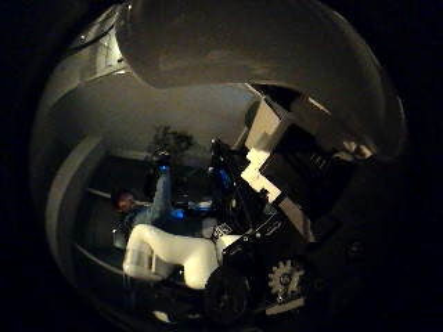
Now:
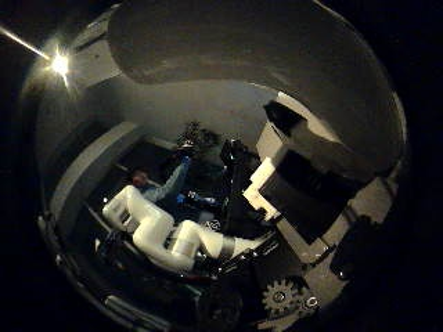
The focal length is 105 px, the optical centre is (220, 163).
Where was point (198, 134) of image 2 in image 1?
[170, 138]
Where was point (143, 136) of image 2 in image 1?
[108, 150]
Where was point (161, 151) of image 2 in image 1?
[130, 163]
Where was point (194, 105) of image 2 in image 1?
[162, 108]
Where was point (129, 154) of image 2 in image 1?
[97, 174]
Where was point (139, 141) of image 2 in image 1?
[104, 157]
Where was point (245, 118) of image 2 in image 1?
[217, 115]
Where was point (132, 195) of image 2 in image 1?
[157, 238]
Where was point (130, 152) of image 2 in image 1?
[98, 172]
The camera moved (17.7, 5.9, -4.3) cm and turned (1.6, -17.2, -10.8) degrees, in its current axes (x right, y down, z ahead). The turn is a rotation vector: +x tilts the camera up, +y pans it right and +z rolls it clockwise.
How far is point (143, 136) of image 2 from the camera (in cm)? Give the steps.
Match in image 1: (108, 150)
Lens distortion: too large to triangulate
Estimated depth ~ 268.5 cm
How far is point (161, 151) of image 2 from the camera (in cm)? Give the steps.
Match in image 1: (130, 163)
Lens distortion: too large to triangulate
Estimated depth ~ 255.3 cm
